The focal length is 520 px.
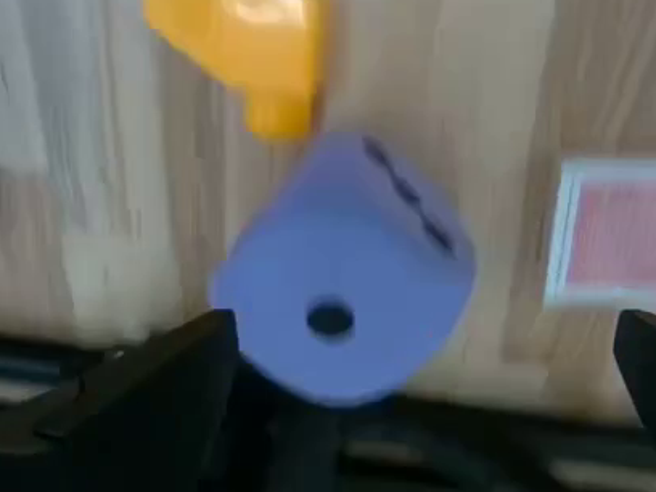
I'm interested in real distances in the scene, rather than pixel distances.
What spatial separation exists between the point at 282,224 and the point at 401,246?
0.039 meters

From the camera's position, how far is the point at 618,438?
0.894 ft

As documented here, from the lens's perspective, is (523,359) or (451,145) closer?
(451,145)

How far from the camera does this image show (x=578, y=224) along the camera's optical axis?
0.217 meters

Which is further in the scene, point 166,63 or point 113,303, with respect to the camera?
point 113,303

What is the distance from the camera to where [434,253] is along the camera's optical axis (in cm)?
17.4

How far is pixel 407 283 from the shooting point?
0.171m

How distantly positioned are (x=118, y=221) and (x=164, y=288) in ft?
0.139

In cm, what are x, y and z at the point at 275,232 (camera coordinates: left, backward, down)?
(1.6, -17.0, -0.4)

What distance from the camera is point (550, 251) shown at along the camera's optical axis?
0.225 meters

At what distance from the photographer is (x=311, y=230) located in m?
0.168

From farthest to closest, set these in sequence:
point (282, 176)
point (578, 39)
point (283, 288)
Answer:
point (282, 176) → point (578, 39) → point (283, 288)

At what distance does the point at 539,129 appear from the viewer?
21.8 cm

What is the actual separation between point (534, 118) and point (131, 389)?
198 mm

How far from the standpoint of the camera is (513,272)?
251mm

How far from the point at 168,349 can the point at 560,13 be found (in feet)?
0.637

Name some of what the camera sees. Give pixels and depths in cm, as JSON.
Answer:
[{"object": "purple die", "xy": [341, 267], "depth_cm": 17.1}, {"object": "yellow brick", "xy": [248, 32], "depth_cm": 19.0}]

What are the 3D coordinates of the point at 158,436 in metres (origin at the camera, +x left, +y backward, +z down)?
(0.025, -0.080, 0.028)
